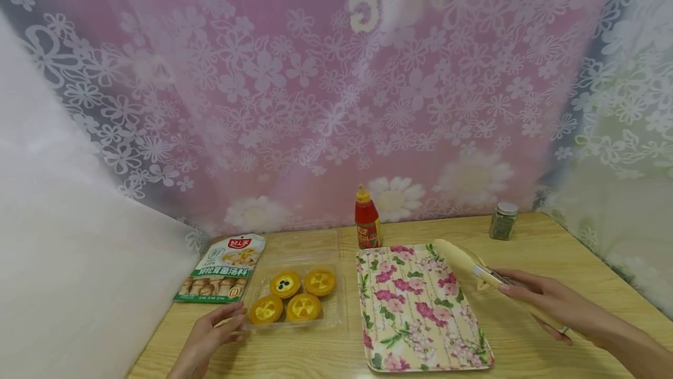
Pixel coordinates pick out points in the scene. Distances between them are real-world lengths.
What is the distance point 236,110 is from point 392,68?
0.320 meters

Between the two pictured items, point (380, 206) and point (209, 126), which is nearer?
point (209, 126)

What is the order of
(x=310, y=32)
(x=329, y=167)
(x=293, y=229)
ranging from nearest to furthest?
(x=310, y=32) → (x=329, y=167) → (x=293, y=229)

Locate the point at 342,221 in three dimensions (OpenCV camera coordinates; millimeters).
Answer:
(38, 107, 771)

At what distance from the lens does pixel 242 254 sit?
0.731 metres

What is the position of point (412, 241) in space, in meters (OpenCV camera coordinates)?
(0.225, 0.157, 0.687)

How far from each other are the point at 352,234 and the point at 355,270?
0.139 meters

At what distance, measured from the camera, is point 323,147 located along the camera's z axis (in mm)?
580

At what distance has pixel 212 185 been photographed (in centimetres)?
66.5

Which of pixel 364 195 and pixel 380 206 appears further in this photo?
pixel 380 206

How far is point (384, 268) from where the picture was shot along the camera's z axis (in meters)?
0.618

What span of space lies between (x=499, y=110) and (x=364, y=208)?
37.8 cm

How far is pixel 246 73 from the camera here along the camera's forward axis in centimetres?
47.0

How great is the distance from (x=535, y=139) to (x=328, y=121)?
47.1cm

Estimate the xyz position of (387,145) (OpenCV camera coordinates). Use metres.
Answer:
(0.134, -0.115, 0.590)

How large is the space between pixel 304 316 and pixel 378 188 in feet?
1.247

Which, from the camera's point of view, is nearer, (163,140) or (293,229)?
(163,140)

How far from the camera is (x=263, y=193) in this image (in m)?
0.702

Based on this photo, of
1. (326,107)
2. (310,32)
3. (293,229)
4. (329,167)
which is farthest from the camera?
(293,229)

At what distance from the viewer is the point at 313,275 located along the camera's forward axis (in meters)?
0.598

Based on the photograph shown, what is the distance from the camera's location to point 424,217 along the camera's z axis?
0.751m

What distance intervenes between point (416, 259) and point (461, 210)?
0.229 metres

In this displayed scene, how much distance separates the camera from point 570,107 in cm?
53.2
